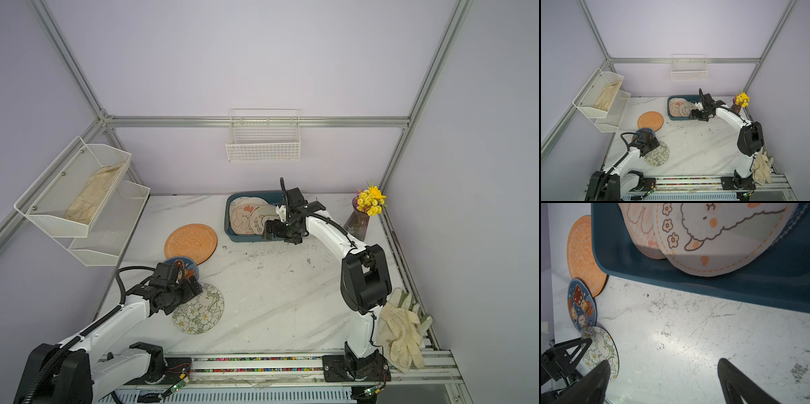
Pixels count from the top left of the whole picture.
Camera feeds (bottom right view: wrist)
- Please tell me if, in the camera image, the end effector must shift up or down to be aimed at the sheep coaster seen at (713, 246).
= up
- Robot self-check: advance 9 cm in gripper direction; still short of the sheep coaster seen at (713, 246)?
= yes
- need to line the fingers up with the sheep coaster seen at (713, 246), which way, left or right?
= right
